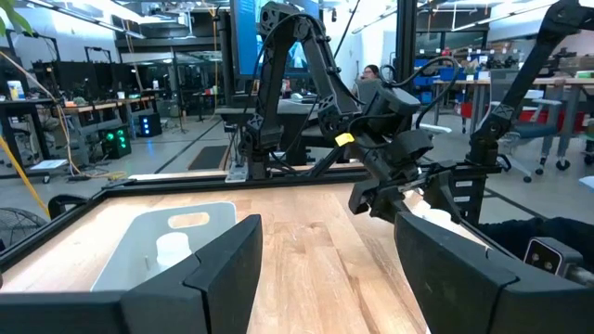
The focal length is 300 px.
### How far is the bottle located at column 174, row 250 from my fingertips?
290 mm

